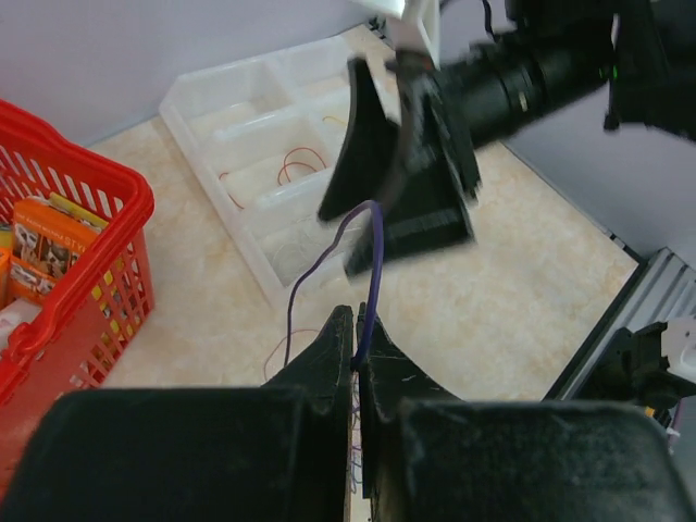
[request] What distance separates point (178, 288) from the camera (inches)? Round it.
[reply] 22 in.
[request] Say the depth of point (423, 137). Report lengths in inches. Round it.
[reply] 9 in.
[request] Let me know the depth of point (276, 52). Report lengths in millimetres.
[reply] 671 mm.
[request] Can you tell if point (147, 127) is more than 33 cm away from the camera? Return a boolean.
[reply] True
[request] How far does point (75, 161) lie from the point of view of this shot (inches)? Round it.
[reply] 13 in.
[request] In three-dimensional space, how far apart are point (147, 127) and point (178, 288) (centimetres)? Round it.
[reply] 28 cm.
